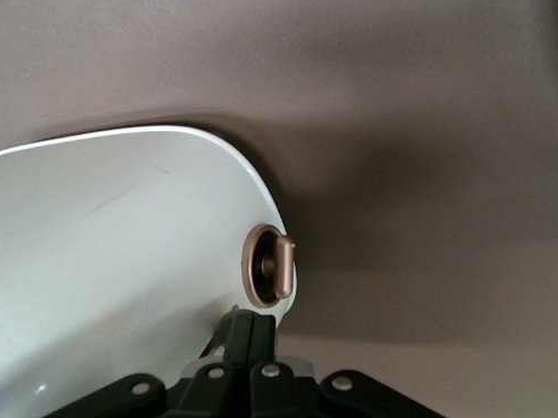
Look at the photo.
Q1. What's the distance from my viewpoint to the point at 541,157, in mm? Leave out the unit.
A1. 175

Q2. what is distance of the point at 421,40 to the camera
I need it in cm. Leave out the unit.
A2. 16.8

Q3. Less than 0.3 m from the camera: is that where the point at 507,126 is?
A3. yes

